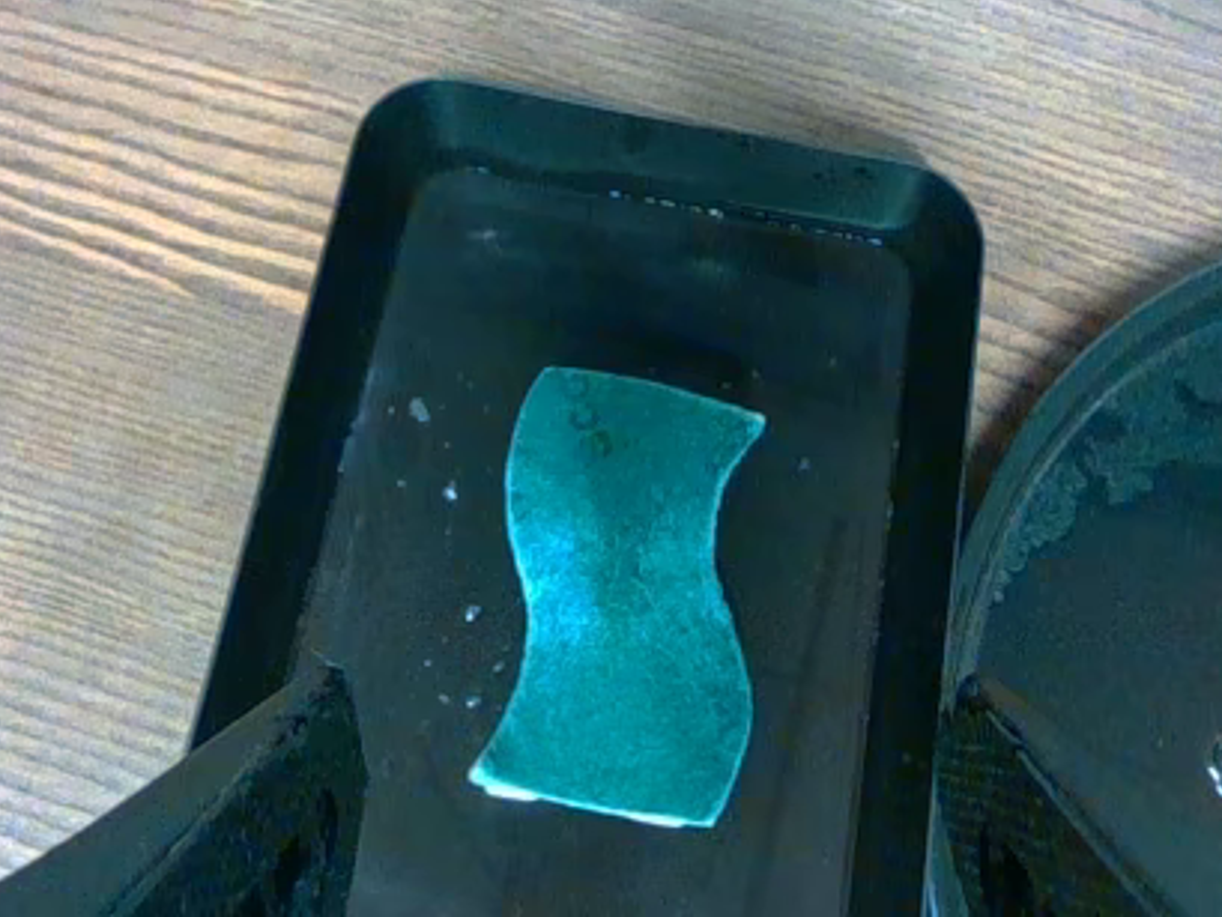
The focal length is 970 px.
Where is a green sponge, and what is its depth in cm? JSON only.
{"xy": [622, 736], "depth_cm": 24.9}
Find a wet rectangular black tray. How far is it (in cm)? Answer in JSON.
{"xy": [727, 264], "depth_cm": 31.9}
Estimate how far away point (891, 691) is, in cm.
28.1
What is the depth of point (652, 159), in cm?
30.5
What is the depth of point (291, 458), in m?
0.273
